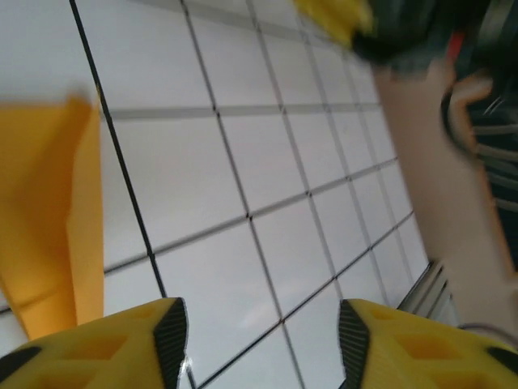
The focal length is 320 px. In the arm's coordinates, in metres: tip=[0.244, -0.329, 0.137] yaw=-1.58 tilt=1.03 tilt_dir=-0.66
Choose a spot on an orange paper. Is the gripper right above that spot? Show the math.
Orange paper: at (48, 228)
Where the gripper would land: (95, 300)
Error right in the image ≈ -0.030 m
Error up in the image ≈ 0.040 m
Image right, in the arm's axes = (cos(yaw), sin(yaw)) = (cos(-1.58), sin(-1.58)) = (-0.009, -1.000)
Image up, in the arm's axes = (-sin(yaw), cos(yaw)) = (1.000, -0.009)
Move = error right · image right + error up · image up = -0.030 · (-0.009, -1.000) + 0.040 · (1.000, -0.009) = (0.040, 0.030) m
Goal = tip + move = (0.244, -0.329) + (0.040, 0.030) = (0.284, -0.299) m
Distance to move = √(0.040² + 0.030²) = 0.050 m
Lined up (within 0.02 m)? 0.050 ≥ 0.02, so no
